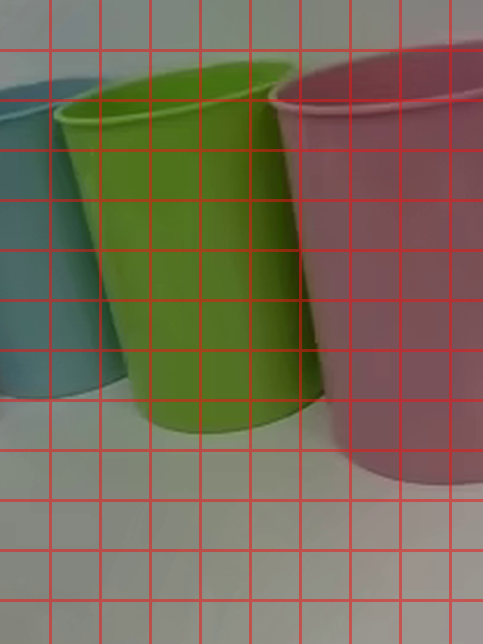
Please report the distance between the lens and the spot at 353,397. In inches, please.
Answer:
roughly 20.3 in
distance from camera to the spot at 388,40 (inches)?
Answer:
roughly 21.7 in
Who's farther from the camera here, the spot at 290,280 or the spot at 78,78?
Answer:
the spot at 78,78
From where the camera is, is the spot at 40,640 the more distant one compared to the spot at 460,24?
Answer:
no
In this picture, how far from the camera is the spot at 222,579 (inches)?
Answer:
roughly 18.5 in
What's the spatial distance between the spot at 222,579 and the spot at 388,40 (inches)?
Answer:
roughly 12.8 in
